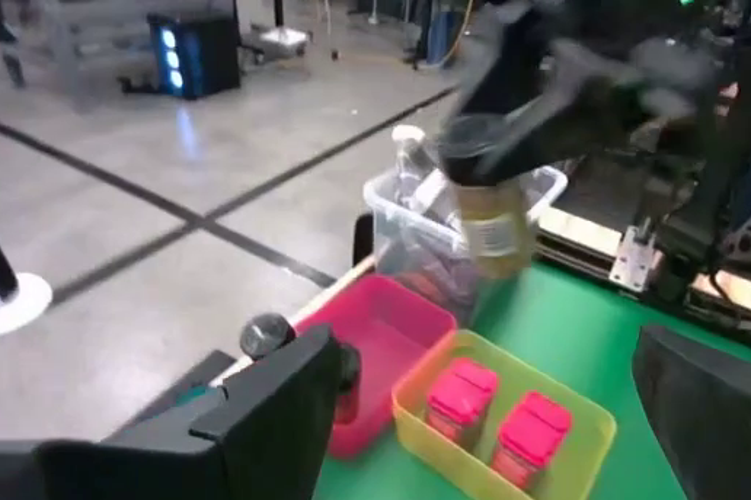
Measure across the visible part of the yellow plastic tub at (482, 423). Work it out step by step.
Real size ≈ 20.6 cm
Edges: (405, 378), (591, 486)
Apparent size = √((591 - 405)² + (486 - 378)²) = 215 px
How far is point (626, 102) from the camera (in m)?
0.215
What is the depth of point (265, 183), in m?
2.391
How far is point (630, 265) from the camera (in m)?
0.743
